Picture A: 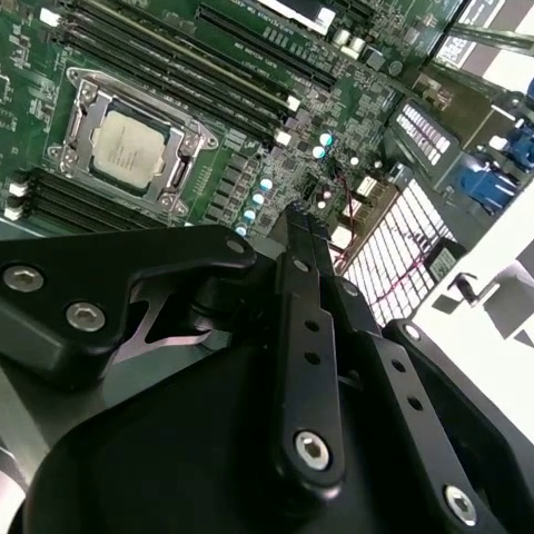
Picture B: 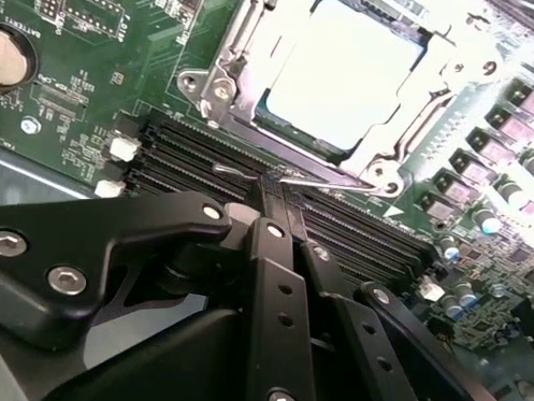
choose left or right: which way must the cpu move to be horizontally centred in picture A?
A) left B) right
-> B
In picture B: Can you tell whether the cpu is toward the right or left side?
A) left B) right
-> B
